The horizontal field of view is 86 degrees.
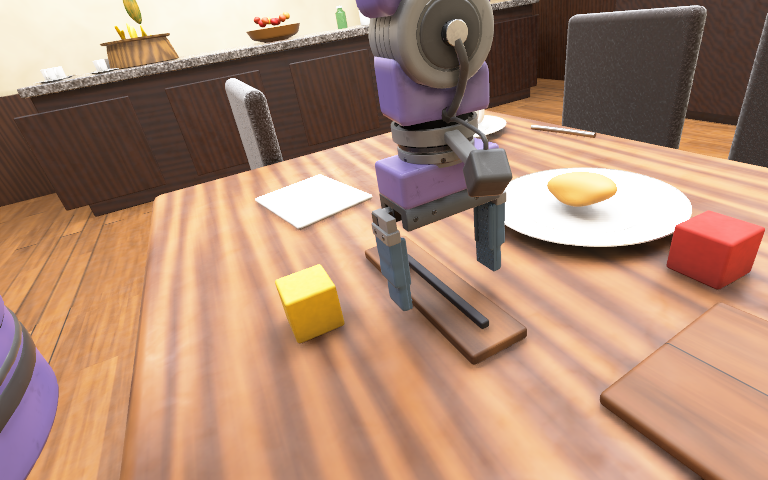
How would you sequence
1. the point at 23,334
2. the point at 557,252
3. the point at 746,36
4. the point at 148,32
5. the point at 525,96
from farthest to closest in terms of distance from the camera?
the point at 525,96, the point at 148,32, the point at 746,36, the point at 557,252, the point at 23,334

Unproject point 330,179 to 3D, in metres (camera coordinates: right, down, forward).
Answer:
(-0.101, -0.114, 0.769)

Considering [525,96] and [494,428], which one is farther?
[525,96]

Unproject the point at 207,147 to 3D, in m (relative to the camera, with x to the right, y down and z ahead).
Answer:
(-1.359, -0.712, 3.148)

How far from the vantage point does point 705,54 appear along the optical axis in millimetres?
2761

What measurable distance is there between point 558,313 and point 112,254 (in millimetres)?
2687

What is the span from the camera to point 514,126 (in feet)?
3.02

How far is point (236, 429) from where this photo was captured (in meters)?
0.32

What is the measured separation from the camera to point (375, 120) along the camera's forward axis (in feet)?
11.96

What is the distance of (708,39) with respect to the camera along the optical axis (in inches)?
106.99

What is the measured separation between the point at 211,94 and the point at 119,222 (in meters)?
1.12

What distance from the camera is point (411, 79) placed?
29.2 centimetres

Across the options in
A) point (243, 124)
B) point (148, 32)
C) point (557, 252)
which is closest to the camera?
point (557, 252)

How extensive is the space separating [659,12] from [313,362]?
1.36 meters

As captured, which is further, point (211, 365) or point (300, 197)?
point (300, 197)

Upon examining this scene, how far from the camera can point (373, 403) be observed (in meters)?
0.32

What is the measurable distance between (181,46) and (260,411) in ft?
14.47

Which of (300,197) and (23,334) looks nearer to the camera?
(23,334)

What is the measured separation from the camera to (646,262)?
0.43 metres

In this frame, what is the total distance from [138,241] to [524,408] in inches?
108.15

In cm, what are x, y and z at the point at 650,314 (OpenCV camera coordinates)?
(23.7, 6.6, 36.4)

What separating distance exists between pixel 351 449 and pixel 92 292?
2275 millimetres

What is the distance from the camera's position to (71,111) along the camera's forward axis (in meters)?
2.71
